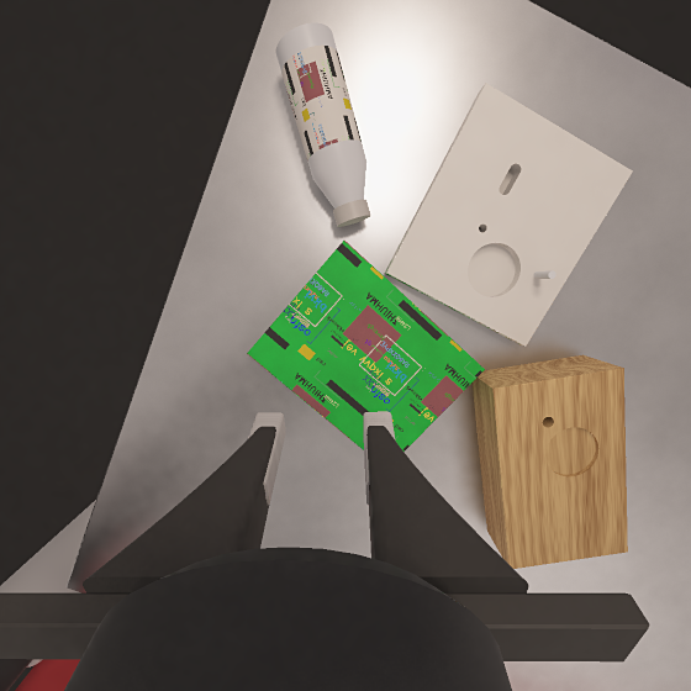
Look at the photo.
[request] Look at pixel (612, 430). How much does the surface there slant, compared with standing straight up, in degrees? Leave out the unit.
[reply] 90
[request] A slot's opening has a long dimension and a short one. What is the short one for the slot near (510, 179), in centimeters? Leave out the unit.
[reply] 1
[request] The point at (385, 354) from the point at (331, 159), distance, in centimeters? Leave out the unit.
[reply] 17
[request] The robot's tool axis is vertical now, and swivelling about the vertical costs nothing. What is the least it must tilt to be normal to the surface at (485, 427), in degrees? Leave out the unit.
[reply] 90
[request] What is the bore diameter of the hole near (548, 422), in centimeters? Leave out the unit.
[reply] 1
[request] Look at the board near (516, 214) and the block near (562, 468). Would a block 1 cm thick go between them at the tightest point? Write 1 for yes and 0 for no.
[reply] 1
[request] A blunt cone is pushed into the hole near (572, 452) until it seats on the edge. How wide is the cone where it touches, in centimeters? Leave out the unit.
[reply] 5
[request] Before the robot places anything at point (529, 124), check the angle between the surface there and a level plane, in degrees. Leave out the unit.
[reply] 0
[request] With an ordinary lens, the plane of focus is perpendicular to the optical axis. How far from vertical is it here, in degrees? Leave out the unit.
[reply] 79
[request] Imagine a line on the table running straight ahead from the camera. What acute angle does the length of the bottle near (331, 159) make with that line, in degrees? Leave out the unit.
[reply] 14
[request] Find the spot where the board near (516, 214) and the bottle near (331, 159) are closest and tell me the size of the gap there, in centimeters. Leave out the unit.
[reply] 4
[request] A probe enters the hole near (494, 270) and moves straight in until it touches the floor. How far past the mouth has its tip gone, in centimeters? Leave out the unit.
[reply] 1
